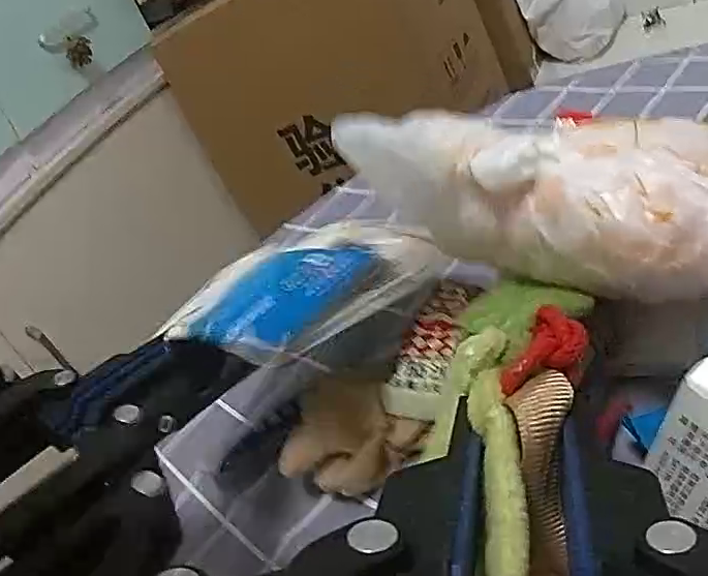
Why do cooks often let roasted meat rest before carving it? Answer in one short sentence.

Resting helps the meat keep more of its juices when it is cut.

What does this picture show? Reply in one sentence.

A black gripper holds a fuzzy yellow-green item with a red knotted piece near it, among plastic packages and other clutter in front of a brown carton.

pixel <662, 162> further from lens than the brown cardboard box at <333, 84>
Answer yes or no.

No.

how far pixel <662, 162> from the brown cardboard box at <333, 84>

About 33.1 inches, straight-line.

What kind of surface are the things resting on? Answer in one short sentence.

They are on a grey-purple cloth or covering with a white grid pattern.

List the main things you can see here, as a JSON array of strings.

["brown cardboard box", "white and orange-tinted plastic package", "clear and blue plastic package", "fuzzy yellow-green item", "red knotted item", "tan crumpled item", "white container with dark printed text", "checked cloth or covering", "black gripper parts"]

